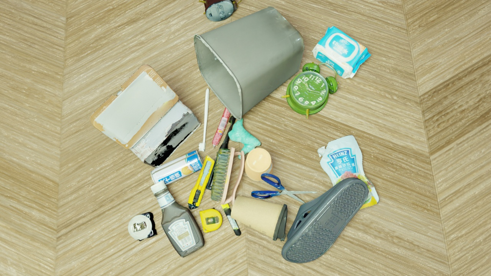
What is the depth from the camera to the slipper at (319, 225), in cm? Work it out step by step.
Edges: (352, 178), (289, 261)
Actual size parallel to the image plane: about 26.1 cm
Apparent size = sqrt((352 - 289)^2 + (261 - 178)^2) = 104 px
Focal length: about 350 px
Depth = focal length * actual size / apparent size = 350 * 26.1 / 104 = 87.8 cm
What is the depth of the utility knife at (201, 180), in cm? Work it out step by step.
Edges: (210, 157), (191, 209)
Actual size parallel to the image plane: about 14.3 cm
Apparent size = sqrt((210 - 191)^2 + (209 - 157)^2) = 55 px
Depth = focal length * actual size / apparent size = 350 * 14.3 / 55 = 91.0 cm
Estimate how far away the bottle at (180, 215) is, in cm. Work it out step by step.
Edges: (157, 183), (194, 251)
Actual size parallel to the image plane: about 19.7 cm
Apparent size = sqrt((194 - 157)^2 + (251 - 183)^2) = 77 px
Depth = focal length * actual size / apparent size = 350 * 19.7 / 77 = 89.5 cm
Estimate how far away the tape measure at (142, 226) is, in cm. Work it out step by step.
Edges: (128, 231), (155, 224)
Actual size parallel to the image plane: about 7.1 cm
Apparent size = sqrt((155 - 128)^2 + (231 - 224)^2) = 28 px
Depth = focal length * actual size / apparent size = 350 * 7.1 / 28 = 88.8 cm
